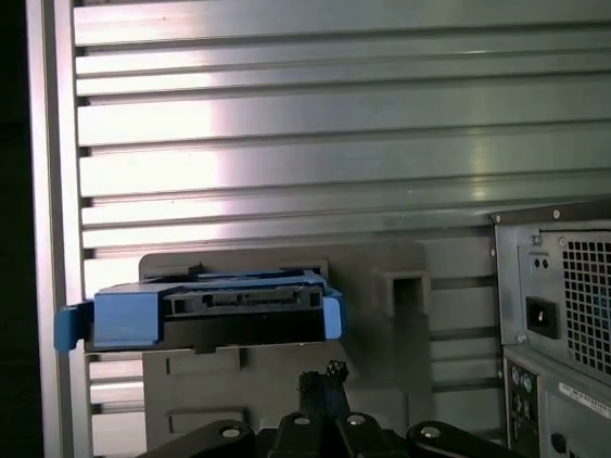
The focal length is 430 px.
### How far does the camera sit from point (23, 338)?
110.7 cm

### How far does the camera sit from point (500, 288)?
32.8 cm

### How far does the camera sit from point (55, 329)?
16.6 cm

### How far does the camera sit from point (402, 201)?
33.8 cm

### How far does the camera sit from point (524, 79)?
34.3 cm

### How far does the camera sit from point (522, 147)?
34.2 cm

